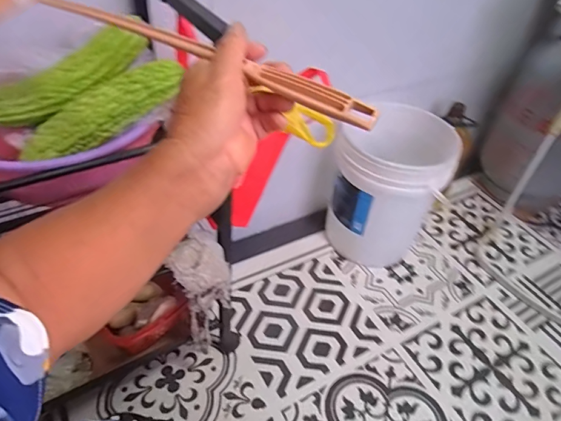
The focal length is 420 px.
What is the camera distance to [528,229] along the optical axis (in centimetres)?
137.0

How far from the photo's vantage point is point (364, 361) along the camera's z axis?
100.2 centimetres

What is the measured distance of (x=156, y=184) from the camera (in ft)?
0.963

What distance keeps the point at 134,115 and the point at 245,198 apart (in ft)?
0.960

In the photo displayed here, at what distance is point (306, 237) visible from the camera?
1276mm

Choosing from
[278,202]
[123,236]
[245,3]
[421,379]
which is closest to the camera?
[123,236]

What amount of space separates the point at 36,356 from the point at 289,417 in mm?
771

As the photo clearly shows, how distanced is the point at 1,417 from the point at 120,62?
480 millimetres

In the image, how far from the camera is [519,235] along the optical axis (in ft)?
4.436

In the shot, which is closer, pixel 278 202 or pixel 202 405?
pixel 202 405

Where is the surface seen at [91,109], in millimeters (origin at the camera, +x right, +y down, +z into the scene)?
(-238, -127, 526)

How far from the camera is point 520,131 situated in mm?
1341

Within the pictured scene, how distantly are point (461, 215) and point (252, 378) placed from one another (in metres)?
0.902

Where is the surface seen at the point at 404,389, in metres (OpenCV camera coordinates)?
(0.283, 0.408, 0.955)

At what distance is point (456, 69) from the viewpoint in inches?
46.65

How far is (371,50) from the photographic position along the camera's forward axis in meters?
1.045

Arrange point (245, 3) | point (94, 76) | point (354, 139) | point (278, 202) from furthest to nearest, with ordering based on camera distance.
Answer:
point (278, 202) > point (354, 139) > point (245, 3) > point (94, 76)

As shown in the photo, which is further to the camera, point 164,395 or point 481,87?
point 481,87

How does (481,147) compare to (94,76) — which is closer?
(94,76)

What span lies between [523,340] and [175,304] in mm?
885

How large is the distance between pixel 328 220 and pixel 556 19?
873 mm

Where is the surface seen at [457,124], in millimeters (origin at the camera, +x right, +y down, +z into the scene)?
(530, -256, 1250)

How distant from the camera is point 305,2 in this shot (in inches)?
34.74
